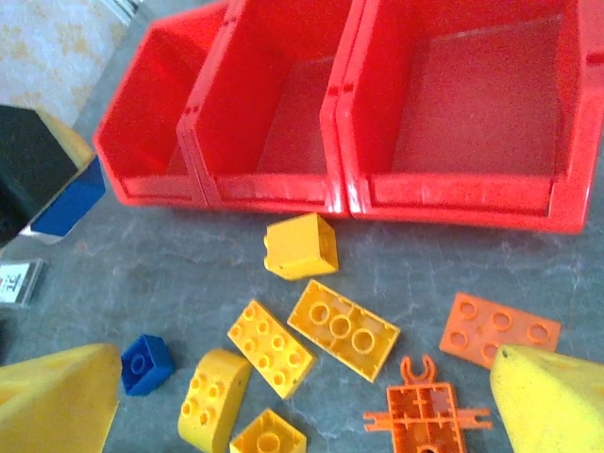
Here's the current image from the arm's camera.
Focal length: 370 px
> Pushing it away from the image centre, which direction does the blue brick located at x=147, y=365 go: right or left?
Left.
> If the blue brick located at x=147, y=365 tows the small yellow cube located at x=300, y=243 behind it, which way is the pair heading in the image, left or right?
Left.
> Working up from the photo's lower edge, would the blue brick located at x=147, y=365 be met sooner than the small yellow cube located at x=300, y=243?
Yes.
